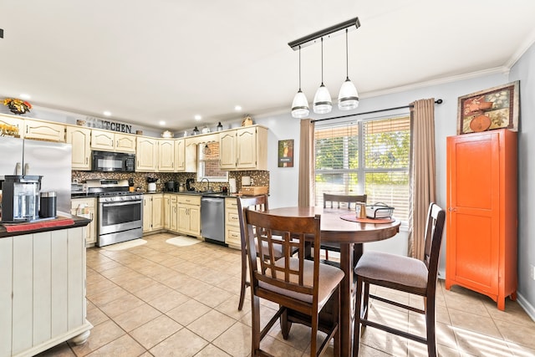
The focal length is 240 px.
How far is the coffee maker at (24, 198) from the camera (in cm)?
158.1
